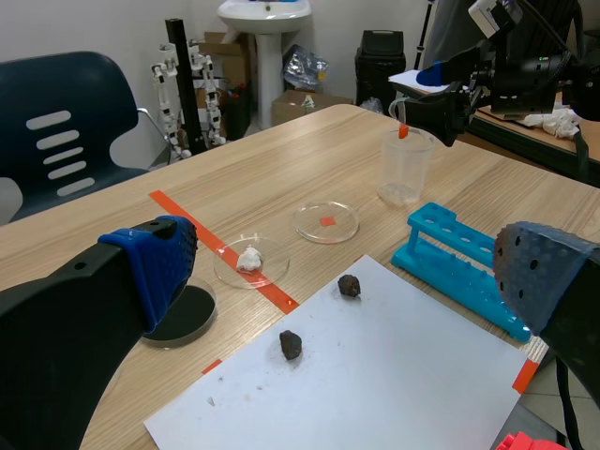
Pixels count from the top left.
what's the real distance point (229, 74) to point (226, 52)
It's about 12.8 centimetres.

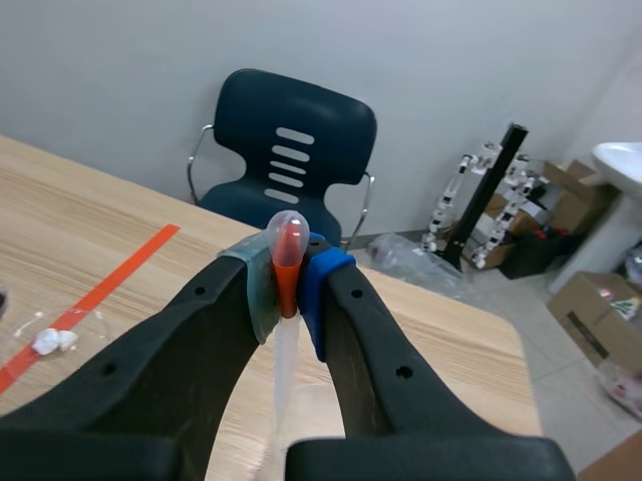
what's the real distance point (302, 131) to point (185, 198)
It's about 50.0 centimetres.

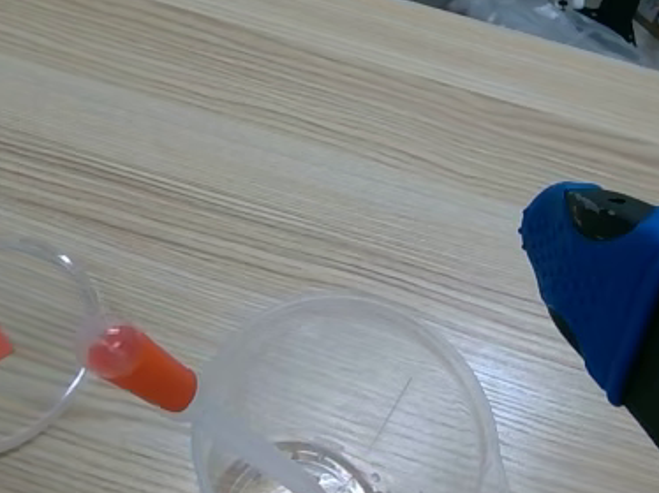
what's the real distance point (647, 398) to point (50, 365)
It's about 22.6 centimetres.

